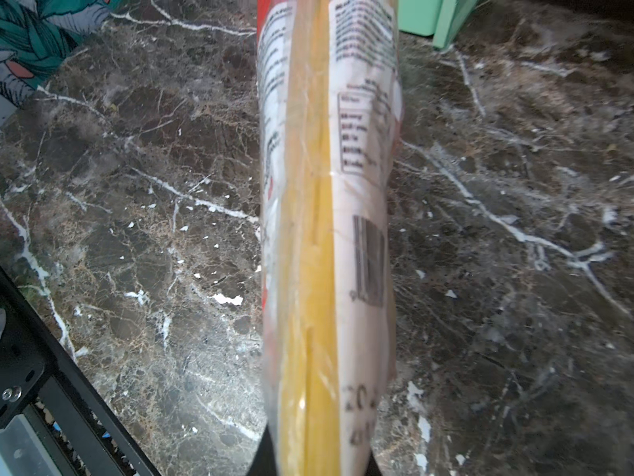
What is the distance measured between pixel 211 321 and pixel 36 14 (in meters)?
0.553

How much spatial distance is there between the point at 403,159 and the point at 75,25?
602mm

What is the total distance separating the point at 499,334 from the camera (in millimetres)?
213

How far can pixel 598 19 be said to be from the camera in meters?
0.293

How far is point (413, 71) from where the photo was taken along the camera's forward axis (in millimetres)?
308

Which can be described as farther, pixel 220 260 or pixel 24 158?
pixel 24 158

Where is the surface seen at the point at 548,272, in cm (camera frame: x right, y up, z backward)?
(18.9, -2.6, -22.2)

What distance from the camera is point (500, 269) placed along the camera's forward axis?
228 mm

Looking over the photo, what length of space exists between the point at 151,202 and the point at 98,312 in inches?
4.79

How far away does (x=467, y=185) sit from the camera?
10.09 inches

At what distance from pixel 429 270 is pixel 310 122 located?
0.191 metres

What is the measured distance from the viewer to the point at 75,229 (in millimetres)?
313

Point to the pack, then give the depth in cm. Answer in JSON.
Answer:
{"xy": [324, 206], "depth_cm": 7.2}

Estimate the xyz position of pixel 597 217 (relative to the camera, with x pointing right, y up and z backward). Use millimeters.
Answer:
(236, 16, -230)

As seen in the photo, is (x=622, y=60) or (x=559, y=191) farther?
(x=622, y=60)

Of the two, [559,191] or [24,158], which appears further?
[24,158]

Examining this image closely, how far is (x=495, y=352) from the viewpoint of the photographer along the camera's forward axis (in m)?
0.210

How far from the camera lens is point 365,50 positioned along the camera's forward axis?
0.314ft
